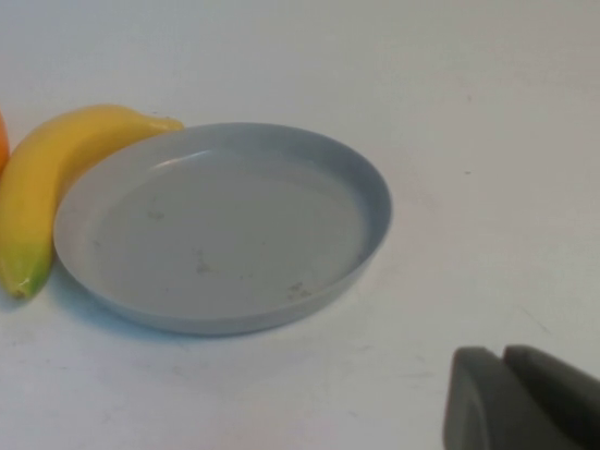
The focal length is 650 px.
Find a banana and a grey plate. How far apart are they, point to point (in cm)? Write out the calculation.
Banana: at (81, 136), depth ≈ 40.5 cm
Grey plate: at (221, 228), depth ≈ 37.1 cm
Offset across the image ≈ 10.5 cm
Depth offset = 40.5 - 37.1 = 3.4 cm
Total distance = sqrt(offset across the image^2 + depth offset^2) = sqrt(10.5^2 + 3.4^2) = 11.0 cm
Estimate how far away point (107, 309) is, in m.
0.326
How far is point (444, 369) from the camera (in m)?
0.289
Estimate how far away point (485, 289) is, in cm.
32.8
